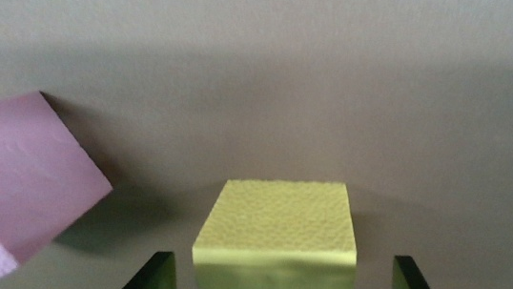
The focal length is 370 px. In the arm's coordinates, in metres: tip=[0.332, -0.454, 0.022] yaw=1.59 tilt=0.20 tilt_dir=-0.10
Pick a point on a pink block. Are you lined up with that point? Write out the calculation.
Pink block: at (43, 178)
Where the gripper would land: (284, 274)
Error right in the image ≈ -0.099 m
Error up in the image ≈ 0.047 m
Image right, in the arm's axes = (cos(yaw), sin(yaw)) = (cos(1.59), sin(1.59)) = (-0.019, 1.000)
Image up, in the arm's axes = (-sin(yaw), cos(yaw)) = (-1.000, -0.019)
Move = error right × image right + error up × image up = -0.099 × (-0.019, 1.000) + 0.047 × (-1.000, -0.019) = (-0.045, -0.100) m
Goal = tip + move = (0.332, -0.454) + (-0.045, -0.100) = (0.287, -0.554) m
Length of the move = √((-0.045)² + (-0.100)²) = 0.110 m
Lined up (within 0.02 m)? 0.110 ≥ 0.02, so no
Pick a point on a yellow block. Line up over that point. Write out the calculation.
Yellow block: at (276, 268)
Where the gripper would land: (284, 274)
Error right in the image ≈ -0.001 m
Error up in the image ≈ 0.023 m
Image right, in the arm's axes = (cos(yaw), sin(yaw)) = (cos(1.59), sin(1.59)) = (-0.019, 1.000)
Image up, in the arm's axes = (-sin(yaw), cos(yaw)) = (-1.000, -0.019)
Move = error right × image right + error up × image up = -0.001 × (-0.019, 1.000) + 0.023 × (-1.000, -0.019) = (-0.023, -0.001) m
Goal = tip + move = (0.332, -0.454) + (-0.023, -0.001) = (0.309, -0.455) m
Length of the move = √((-0.023)² + (-0.001)²) = 0.023 m
Lined up already (within 0.02 m)? 0.023 ≥ 0.02, so no
